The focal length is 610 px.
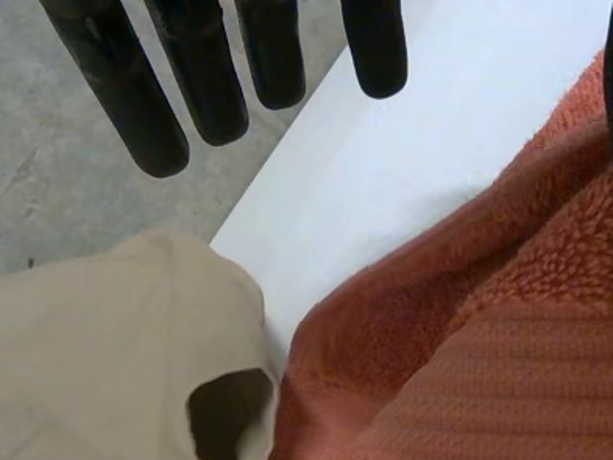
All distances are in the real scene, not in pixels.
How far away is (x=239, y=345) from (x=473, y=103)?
0.140m

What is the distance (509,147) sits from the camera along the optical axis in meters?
0.207

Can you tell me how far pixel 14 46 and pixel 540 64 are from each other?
392 millimetres

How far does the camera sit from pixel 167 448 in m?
0.230

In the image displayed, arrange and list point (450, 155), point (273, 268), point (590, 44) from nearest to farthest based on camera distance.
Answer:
point (590, 44) → point (450, 155) → point (273, 268)

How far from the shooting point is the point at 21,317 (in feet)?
0.967

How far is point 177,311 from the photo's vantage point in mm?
265

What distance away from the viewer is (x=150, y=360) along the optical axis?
0.265 meters

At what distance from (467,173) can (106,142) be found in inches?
13.74

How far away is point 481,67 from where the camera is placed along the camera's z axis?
0.892 ft

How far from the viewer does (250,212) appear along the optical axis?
467mm

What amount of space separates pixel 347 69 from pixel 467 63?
0.229 metres

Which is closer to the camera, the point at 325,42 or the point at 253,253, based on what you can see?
the point at 253,253

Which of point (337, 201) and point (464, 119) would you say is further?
point (337, 201)

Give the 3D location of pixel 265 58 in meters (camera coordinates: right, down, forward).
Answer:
(-0.009, -0.039, 0.144)

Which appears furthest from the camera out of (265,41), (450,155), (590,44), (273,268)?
(273,268)

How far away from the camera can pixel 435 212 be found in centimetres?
22.1

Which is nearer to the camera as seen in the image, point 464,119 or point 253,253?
point 464,119

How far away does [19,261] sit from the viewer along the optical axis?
0.467m

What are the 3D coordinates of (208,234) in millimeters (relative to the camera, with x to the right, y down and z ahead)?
(-80, 4, 521)

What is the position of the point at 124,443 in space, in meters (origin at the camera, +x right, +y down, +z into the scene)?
(-0.073, 0.087, 0.253)

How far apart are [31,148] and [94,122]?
0.159ft

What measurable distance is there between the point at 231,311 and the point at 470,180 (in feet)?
0.317
